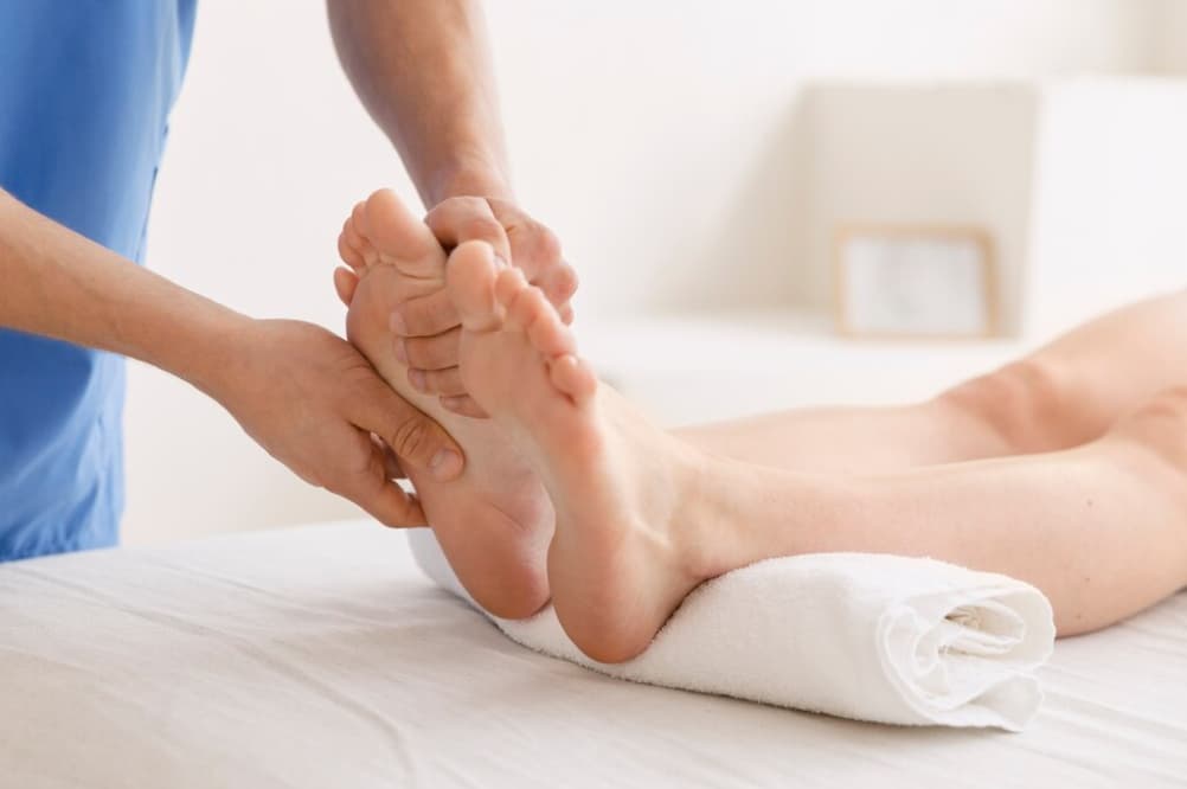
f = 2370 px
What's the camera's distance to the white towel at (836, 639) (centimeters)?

I'd estimate 130.1 cm.

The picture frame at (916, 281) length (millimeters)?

About 211 mm, I think.

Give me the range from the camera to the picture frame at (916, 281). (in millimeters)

The picture frame at (916, 281) sits about 3074 mm away.

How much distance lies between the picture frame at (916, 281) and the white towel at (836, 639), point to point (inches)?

That's roughly 71.5 in.

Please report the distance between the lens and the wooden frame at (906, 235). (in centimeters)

It's roughly 311.1 cm from the lens.

